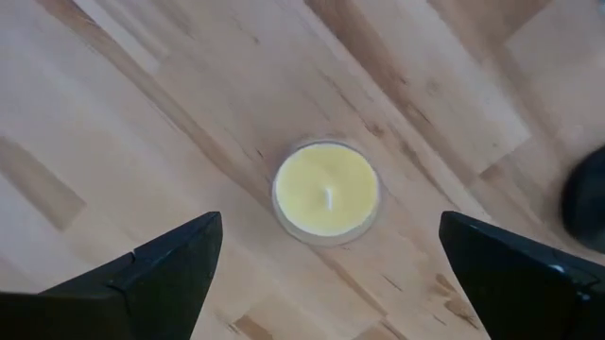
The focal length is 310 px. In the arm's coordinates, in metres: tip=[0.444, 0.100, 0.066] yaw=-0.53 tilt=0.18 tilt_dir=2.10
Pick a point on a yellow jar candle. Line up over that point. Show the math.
Yellow jar candle: pixel (326, 192)
Going straight down, the gripper lands at: (342, 189)
Gap right in the image ≈ -0.008 m
Gap up in the image ≈ -0.001 m
Image right, in the arm's axes = (cos(yaw), sin(yaw)) = (cos(-0.53), sin(-0.53)) = (0.863, -0.506)
Image up, in the arm's axes = (-sin(yaw), cos(yaw)) = (0.506, 0.863)
Move = gap right · image right + gap up · image up = -0.008 · (0.863, -0.506) + (-0.001) · (0.506, 0.863) = (-0.007, 0.003) m
Goal = tip + move = (0.444, 0.100) + (-0.007, 0.003) = (0.437, 0.103) m
Length of the move = √((-0.007)² + 0.003²) = 0.008 m
Lined up to begin with (within 0.02 m)? 0.008 < 0.02, so yes
